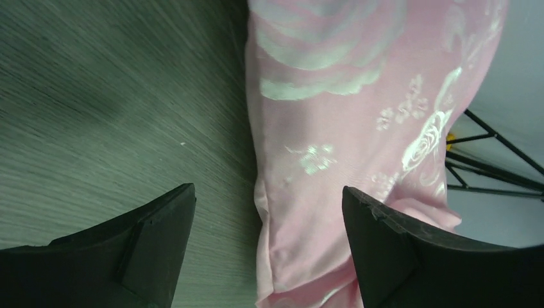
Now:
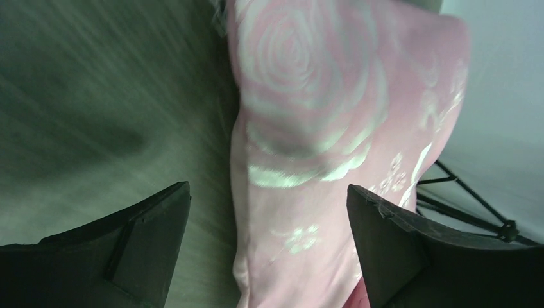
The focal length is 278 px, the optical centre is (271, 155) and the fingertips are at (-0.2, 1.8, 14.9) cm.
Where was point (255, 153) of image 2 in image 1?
[265, 61]
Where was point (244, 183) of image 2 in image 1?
[257, 100]
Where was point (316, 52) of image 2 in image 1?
out of view
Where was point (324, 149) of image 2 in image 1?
[336, 60]
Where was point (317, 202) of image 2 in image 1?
[330, 118]
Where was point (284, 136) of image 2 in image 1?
[292, 43]
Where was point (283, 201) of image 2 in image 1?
[295, 115]
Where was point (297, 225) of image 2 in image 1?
[312, 142]
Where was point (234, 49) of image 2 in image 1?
out of view
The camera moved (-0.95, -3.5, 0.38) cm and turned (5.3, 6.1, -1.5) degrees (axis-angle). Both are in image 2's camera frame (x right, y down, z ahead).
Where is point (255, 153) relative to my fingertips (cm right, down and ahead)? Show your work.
In image 1: (265, 61)
Lens distortion: small
Without the rotation = (265, 61) rotated by (-5.3, -6.1, 1.5) degrees = (238, 88)
Shift in y = 88 − 153 = -65 px
Pixels from centre = 88 − 155 = -67 px
Depth = (focal length × move down − pixels from centre × move ahead) ÷ shift = (278 × (-3.5) − (-67) × 0.38) ÷ (-65) = (-973 − (-25.46)) ÷ (-65) = -947.54 ÷ (-65) = 14.6 cm
Right of the camera = (x − centre x) × depth ÷ focal length = (255 − 271) × 14.6 ÷ 278 = -0.8 cm
Down from the camera = (y − centre y) × depth ÷ focal length = (153 − 155) × 14.6 ÷ 278 = -0.1 cm
Offset = (right, down, depth) − fingertips = (-0.8, -0.1, 14.6) − (-0.2, 1.8, 14.9) = (-0.6, -1.9, -0.3) cm
Between the fingers? maybe
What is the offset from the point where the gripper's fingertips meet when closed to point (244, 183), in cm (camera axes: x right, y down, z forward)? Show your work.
In image 1: (257, 100)
Lens distortion: small
Without the rotation = (257, 100) rotated by (-5.3, -6.1, 1.5) degrees = (229, 125)
Shift in y = 125 − 183 = -58 px
Pixels from centre = 125 − 155 = -30 px
Depth = (focal length × move down − pixels from centre × move ahead) ÷ shift = (278 × (-3.5) − (-30) × 0.38) ÷ (-58) = (-973 − (-11.4)) ÷ (-58) = -961.6 ÷ (-58) = 16.6 cm
Right of the camera = (x − centre x) × depth ÷ focal length = (244 − 271) × 16.6 ÷ 278 = -1.6 cm
Down from the camera = (y − centre y) × depth ÷ focal length = (183 − 155) × 16.6 ÷ 278 = 1.7 cm
Offset = (right, down, depth) − fingertips = (-1.6, 1.7, 16.6) − (-0.2, 1.8, 14.9) = (-1.4, -0.1, 1.7) cm
Between the fingers? maybe
